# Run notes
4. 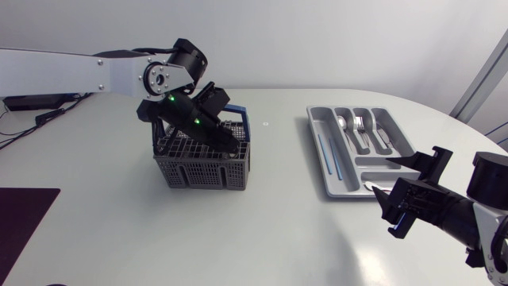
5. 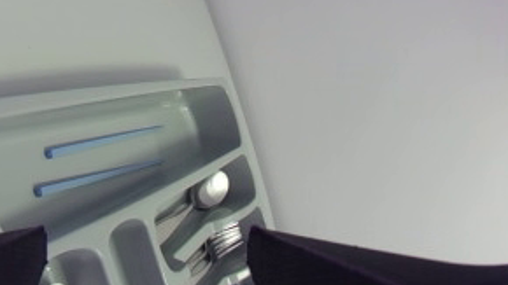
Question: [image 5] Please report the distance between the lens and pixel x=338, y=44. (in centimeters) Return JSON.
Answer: {"answer_cm": 68.1}

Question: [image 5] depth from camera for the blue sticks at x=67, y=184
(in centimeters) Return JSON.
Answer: {"answer_cm": 25.1}

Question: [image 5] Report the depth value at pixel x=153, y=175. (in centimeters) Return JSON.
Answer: {"answer_cm": 36.4}

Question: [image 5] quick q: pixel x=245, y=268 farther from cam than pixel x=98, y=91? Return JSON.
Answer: {"answer": true}

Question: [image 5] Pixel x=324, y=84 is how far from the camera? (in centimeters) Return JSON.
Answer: {"answer_cm": 70.1}

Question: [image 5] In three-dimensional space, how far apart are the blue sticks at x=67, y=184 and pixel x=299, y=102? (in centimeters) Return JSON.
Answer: {"answer_cm": 52.2}

